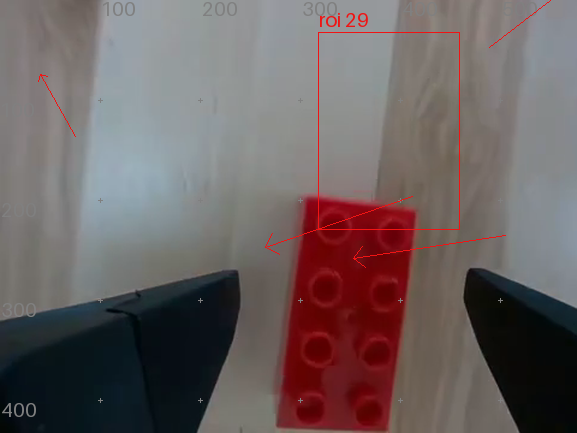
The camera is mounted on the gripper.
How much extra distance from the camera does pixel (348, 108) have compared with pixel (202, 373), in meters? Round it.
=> 0.04
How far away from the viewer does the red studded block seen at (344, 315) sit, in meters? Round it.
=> 0.10
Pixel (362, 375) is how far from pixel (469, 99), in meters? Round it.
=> 0.09
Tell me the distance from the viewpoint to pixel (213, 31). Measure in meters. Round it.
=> 0.12
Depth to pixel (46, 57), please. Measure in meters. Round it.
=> 0.11
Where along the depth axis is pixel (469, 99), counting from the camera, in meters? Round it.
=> 0.12
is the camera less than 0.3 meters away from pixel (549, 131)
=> Yes.
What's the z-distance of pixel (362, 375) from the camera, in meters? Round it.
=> 0.10
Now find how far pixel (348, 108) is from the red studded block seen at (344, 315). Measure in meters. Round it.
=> 0.06
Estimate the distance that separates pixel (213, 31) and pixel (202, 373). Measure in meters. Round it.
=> 0.09
